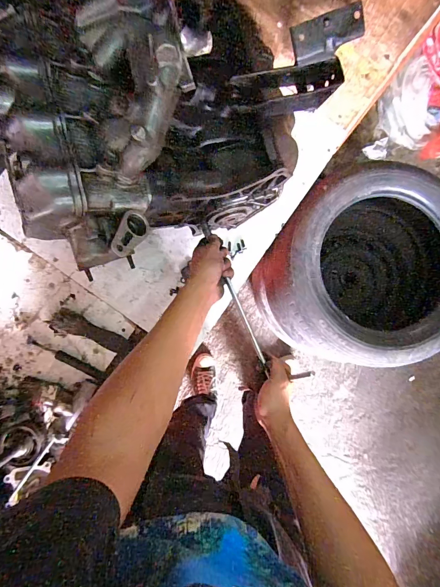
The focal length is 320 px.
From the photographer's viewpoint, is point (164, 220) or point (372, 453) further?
point (372, 453)

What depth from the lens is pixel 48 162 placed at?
0.39 m

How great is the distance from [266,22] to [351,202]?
18.28 inches

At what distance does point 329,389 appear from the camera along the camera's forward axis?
137.8 cm

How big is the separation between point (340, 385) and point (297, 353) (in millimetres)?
220

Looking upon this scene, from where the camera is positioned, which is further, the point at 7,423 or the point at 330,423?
the point at 330,423

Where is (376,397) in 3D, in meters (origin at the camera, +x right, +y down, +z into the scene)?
(0.699, 0.465, 1.453)

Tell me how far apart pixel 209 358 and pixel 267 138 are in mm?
969

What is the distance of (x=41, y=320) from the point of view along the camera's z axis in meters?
0.68

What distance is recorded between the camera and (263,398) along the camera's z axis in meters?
0.50

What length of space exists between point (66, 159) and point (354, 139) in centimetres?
131.8

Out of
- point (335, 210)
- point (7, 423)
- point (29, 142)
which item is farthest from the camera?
point (335, 210)

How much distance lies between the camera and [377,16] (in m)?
0.50

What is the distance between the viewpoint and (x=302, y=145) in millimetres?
740

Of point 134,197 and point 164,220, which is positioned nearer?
point 134,197

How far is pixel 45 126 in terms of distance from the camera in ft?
1.28

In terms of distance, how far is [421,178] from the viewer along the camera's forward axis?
91.1 cm

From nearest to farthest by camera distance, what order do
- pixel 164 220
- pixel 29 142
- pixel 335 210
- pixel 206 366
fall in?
pixel 29 142, pixel 164 220, pixel 335 210, pixel 206 366

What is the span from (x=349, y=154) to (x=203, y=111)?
1118 mm

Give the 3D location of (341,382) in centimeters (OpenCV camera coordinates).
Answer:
(51.3, 37.3, 136.6)

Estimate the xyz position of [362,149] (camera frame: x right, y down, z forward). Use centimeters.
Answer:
(62.1, -62.5, 141.3)

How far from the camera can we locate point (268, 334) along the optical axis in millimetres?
1364

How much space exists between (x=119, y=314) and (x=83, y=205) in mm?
341
